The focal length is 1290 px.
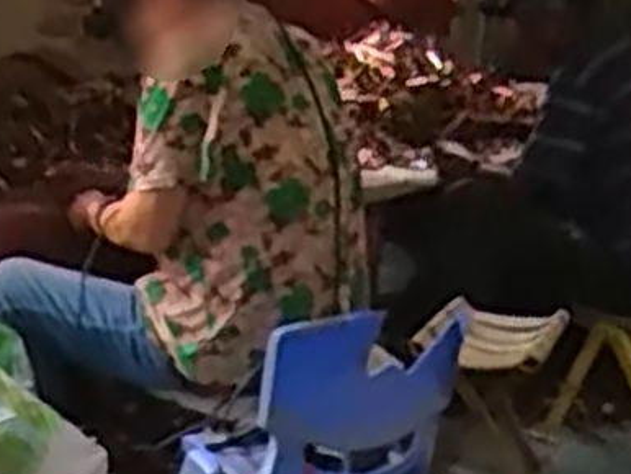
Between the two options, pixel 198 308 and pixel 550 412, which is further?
pixel 550 412

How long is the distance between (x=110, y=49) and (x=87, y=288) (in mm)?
1091

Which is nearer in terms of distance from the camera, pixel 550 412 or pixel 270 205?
pixel 270 205

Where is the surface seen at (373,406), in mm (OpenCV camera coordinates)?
(74, 218, 1675)

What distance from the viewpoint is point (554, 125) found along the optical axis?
282.0 centimetres

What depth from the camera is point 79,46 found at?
2.815 meters

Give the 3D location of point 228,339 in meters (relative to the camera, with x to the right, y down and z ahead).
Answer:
(-0.124, 0.145, 1.829)

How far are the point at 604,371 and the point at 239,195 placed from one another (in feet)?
4.352

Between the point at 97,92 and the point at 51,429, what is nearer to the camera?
the point at 51,429

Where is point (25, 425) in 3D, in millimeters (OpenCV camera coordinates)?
(-405, 264, 1778)

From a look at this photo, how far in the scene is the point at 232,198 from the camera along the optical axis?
1.814 meters

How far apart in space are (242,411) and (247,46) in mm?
517

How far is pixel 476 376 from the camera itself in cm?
230.5

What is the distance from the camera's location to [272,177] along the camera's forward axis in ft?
5.986

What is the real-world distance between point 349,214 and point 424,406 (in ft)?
1.173

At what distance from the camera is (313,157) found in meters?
1.870

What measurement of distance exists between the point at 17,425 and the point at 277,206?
0.478 meters

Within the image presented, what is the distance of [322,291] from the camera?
1.872m

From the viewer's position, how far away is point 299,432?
5.544ft

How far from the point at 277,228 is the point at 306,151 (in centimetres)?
12.2

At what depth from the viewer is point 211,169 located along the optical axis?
1.801m
